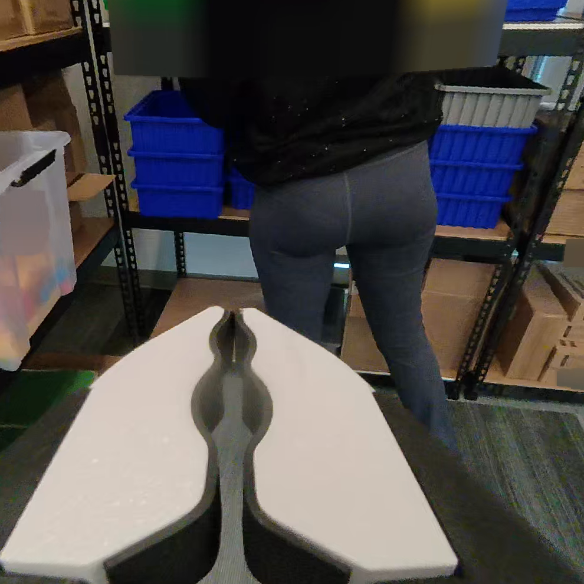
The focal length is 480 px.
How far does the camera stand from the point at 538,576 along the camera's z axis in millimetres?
63

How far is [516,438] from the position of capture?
5.457 ft

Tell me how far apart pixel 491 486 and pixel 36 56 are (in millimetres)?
1619

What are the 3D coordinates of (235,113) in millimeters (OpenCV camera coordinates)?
(-105, -309, 885)

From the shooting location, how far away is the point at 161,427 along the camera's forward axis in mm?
81

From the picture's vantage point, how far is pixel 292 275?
40.75 inches

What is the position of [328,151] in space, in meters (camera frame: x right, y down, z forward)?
(0.058, -0.236, 0.878)

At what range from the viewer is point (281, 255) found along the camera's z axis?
3.320 feet

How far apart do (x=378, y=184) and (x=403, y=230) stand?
0.115 m

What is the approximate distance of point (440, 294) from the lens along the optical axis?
5.456 feet

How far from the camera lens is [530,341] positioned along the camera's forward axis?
1.703 metres

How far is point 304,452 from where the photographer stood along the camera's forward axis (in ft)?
0.259

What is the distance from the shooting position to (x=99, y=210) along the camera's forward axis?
133.5 centimetres

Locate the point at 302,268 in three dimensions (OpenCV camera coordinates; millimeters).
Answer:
(18, -41, 1026)
